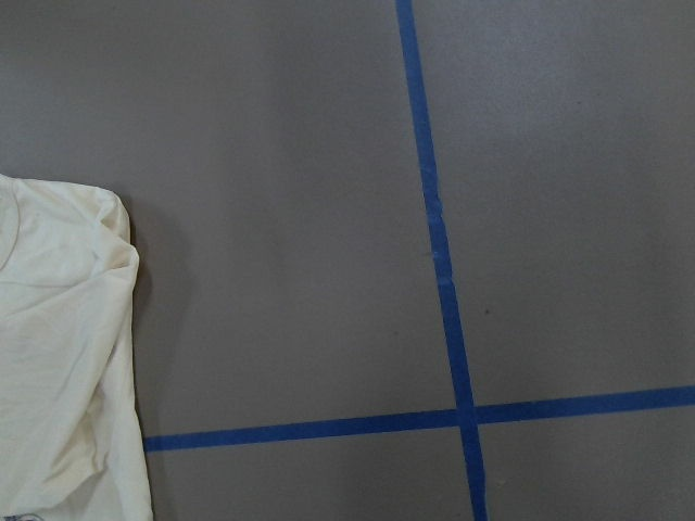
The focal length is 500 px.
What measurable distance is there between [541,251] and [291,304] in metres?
0.154

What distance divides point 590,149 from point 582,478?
0.181 meters

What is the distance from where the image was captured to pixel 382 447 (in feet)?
0.979

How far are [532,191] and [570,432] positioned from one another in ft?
0.444

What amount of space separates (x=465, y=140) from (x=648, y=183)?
0.103m

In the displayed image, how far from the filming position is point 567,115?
11.37 inches

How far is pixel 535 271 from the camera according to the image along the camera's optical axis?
285 mm

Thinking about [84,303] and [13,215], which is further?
[13,215]

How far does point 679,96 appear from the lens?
27.5 cm

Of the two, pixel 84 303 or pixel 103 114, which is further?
pixel 103 114

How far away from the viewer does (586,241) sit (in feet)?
0.919

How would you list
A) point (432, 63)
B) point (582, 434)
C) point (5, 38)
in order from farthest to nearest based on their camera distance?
1. point (5, 38)
2. point (432, 63)
3. point (582, 434)

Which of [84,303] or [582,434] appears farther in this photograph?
[84,303]

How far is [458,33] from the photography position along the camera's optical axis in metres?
0.310

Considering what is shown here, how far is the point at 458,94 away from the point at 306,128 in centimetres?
9.9

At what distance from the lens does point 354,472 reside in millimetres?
301

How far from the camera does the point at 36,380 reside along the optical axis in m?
0.362

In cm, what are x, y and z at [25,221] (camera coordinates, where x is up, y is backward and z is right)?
(2.8, -38.2, -24.6)

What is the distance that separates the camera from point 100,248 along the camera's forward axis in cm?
32.8

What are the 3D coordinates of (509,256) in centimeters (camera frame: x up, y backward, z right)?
(0.1, -29.0, 9.3)

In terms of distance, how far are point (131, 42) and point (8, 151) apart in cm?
13.3

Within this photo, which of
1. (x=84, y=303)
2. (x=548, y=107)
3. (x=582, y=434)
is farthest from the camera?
(x=84, y=303)

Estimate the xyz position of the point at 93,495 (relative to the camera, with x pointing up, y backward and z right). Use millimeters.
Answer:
(-161, -341, -174)
